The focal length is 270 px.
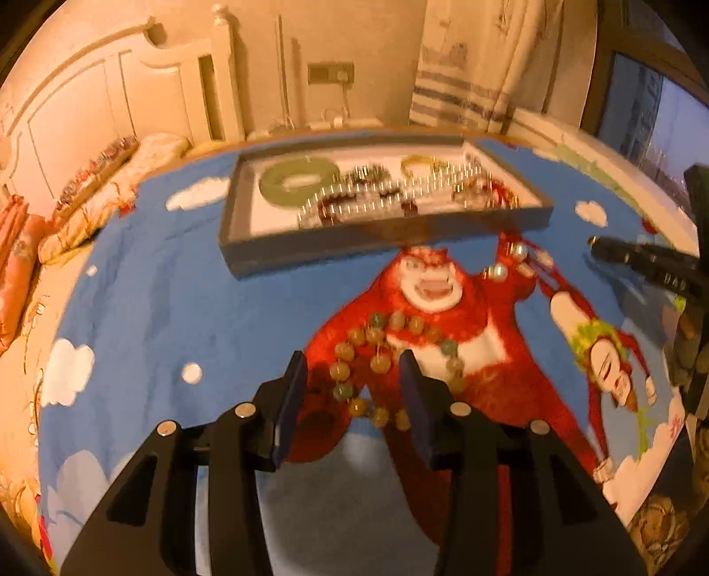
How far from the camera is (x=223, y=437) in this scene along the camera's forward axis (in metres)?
0.062

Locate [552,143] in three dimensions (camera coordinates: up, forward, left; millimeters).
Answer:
(334, 426, -451)

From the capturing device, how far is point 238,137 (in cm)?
85.0

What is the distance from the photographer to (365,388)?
13.2cm

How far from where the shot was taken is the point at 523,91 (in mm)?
479

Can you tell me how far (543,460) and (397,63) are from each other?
3.954 ft

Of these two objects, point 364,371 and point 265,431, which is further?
point 364,371

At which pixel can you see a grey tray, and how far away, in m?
(380, 241), 0.186 m

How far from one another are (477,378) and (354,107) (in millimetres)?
1110

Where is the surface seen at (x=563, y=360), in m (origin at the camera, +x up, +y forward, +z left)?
(-0.045, 0.136, -0.138)

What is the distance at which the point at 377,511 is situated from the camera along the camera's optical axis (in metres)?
0.092

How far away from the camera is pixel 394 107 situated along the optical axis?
941 mm

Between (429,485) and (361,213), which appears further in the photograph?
(361,213)

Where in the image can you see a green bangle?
(298, 179)

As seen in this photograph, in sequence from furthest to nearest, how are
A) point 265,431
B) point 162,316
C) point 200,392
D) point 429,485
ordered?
point 162,316
point 200,392
point 429,485
point 265,431

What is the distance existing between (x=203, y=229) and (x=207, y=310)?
9.7 centimetres

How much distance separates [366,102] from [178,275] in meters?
1.062

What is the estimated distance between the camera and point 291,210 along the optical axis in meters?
0.226

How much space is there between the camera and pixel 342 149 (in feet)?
0.941
